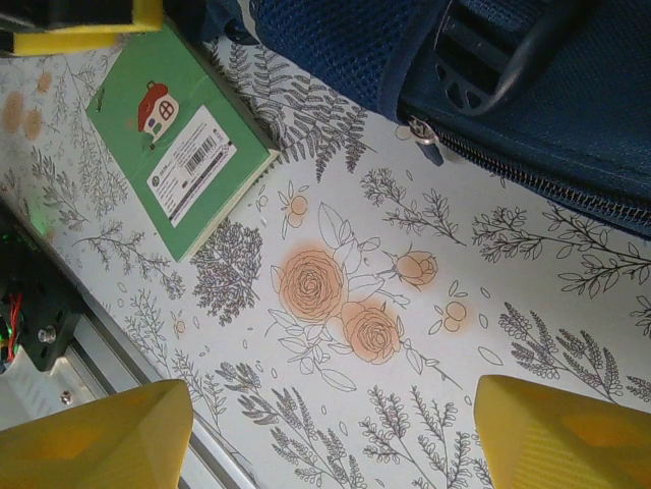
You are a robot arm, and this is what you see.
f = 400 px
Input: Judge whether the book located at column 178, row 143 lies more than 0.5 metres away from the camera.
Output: No
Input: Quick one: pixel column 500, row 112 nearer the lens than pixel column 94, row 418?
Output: No
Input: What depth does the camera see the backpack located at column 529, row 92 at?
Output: 0.105 metres
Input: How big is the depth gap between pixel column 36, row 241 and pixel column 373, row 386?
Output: 0.150 metres
